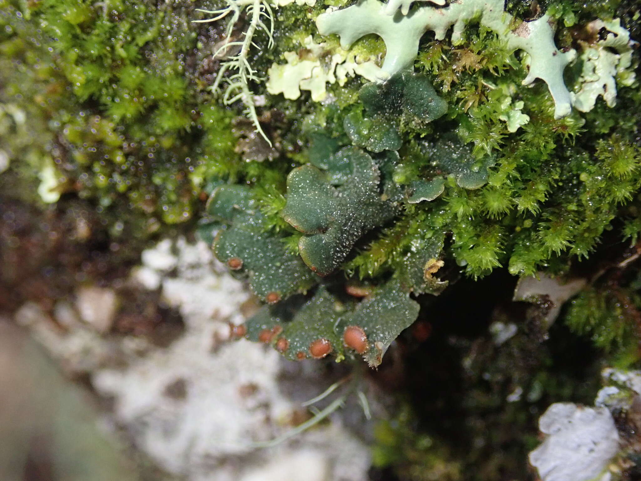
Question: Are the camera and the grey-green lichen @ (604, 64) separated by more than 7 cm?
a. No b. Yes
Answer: a

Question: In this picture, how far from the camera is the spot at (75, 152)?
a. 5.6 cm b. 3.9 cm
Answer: a

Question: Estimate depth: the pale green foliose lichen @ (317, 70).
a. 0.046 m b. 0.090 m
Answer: a

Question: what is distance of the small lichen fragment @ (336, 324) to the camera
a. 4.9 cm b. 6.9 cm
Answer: a

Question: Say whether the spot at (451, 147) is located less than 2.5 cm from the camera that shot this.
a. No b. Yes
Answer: a

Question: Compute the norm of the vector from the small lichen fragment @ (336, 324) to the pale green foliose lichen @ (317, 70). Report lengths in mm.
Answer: 22 mm

